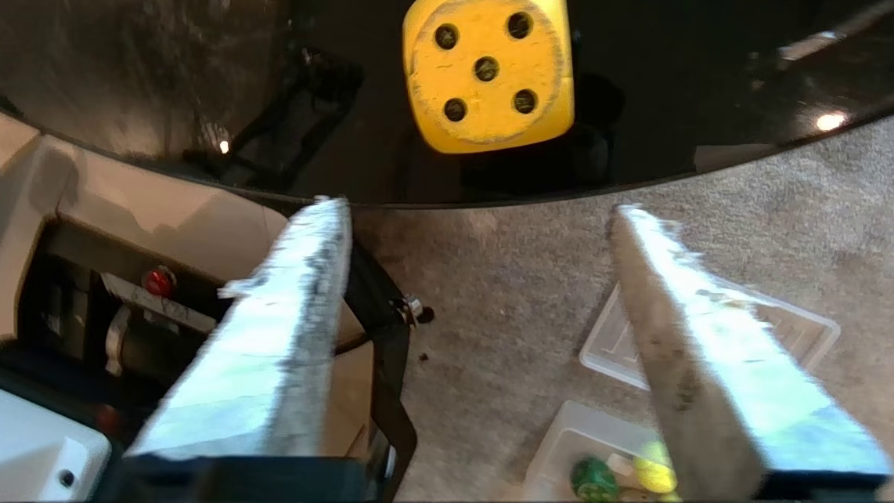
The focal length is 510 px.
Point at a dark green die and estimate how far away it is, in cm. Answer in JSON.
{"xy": [593, 479], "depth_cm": 72.6}
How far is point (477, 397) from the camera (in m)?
0.776
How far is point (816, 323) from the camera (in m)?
0.633
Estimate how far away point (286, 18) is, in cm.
20.4
